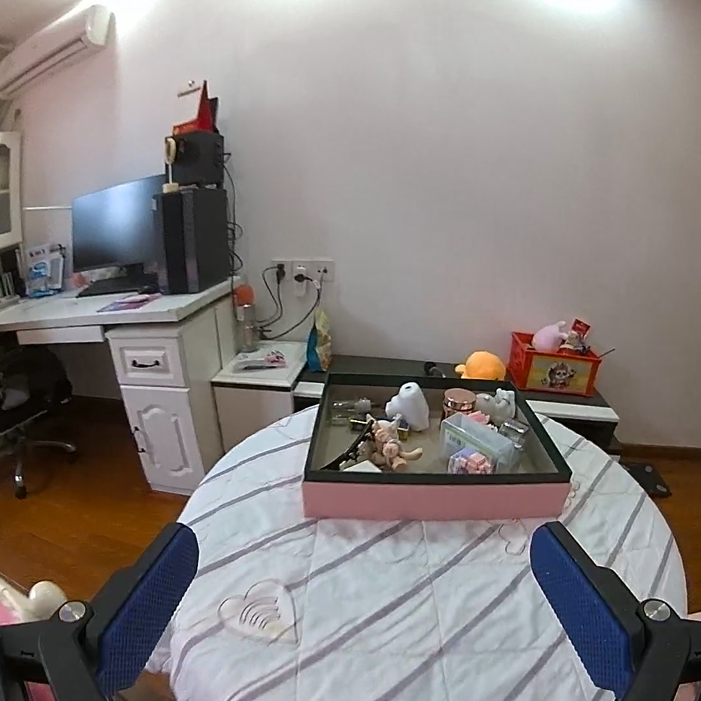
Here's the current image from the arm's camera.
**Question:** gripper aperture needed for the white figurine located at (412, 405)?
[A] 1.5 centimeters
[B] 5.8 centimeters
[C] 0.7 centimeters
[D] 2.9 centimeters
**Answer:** B

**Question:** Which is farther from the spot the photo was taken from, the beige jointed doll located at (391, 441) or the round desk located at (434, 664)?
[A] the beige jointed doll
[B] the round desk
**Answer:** A

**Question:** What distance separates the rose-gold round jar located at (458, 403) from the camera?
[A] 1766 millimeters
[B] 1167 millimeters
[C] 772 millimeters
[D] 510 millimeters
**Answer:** D

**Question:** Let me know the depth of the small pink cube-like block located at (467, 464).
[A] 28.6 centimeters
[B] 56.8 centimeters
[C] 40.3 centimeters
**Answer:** C

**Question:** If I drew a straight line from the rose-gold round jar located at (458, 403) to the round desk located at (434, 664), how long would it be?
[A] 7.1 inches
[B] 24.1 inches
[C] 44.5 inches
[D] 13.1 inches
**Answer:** D

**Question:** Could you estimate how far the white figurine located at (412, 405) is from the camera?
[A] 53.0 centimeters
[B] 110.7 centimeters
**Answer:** A

